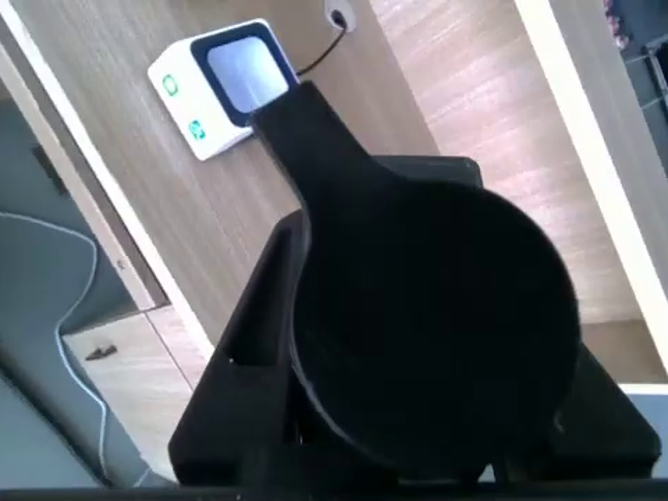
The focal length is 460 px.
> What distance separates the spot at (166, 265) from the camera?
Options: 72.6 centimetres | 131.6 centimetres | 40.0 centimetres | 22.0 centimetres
40.0 centimetres
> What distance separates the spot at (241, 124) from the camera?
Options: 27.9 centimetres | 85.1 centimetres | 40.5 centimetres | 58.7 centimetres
40.5 centimetres
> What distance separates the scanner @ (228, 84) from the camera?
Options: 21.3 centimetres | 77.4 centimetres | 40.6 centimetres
40.6 centimetres
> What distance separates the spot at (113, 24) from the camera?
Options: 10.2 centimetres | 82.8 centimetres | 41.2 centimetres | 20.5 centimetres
41.2 centimetres
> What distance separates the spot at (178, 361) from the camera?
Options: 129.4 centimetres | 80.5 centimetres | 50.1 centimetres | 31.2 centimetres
50.1 centimetres
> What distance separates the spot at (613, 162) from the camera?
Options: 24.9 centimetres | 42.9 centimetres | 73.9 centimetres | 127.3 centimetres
42.9 centimetres
